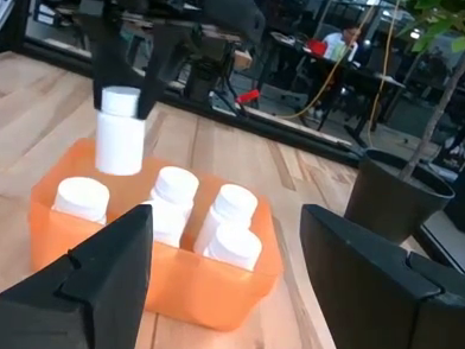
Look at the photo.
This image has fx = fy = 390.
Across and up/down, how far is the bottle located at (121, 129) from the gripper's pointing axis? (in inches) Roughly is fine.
Left 3 in; down 1 in

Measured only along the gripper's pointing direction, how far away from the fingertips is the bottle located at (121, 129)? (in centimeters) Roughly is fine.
20 cm

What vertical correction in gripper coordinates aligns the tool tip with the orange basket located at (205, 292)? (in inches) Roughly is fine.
Down 5 in

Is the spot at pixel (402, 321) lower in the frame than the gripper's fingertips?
Yes

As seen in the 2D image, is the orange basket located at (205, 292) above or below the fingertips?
Below

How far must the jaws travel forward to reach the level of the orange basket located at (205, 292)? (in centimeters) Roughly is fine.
13 cm

